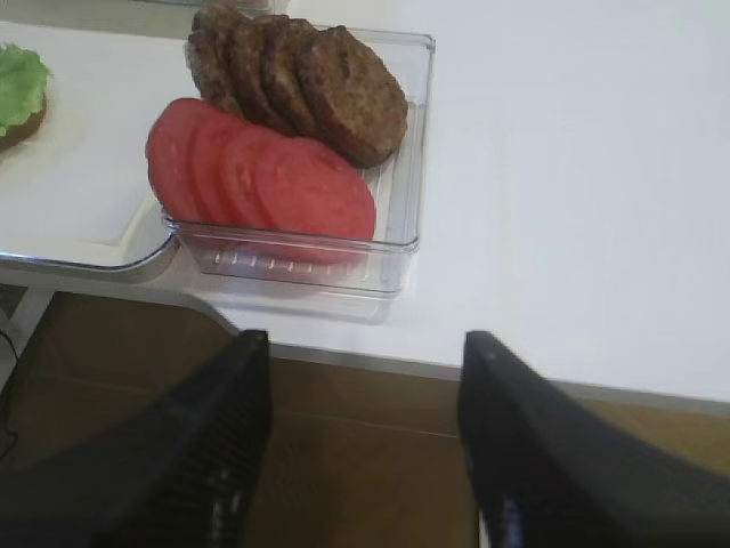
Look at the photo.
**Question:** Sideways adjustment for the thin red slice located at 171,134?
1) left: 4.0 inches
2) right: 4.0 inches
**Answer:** 1) left: 4.0 inches

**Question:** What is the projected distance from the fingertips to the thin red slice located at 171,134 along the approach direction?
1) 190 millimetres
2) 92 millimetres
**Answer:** 1) 190 millimetres

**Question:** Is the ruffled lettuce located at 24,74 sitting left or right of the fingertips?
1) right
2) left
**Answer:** 2) left

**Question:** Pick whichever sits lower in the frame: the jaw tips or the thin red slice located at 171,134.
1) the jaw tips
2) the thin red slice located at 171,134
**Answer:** 1) the jaw tips

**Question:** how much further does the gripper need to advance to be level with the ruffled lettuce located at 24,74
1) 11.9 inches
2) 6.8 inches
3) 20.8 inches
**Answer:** 1) 11.9 inches

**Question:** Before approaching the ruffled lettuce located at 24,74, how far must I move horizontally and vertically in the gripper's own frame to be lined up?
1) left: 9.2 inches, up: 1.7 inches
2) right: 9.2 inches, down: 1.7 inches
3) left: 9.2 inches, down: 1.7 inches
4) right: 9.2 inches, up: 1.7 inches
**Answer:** 1) left: 9.2 inches, up: 1.7 inches

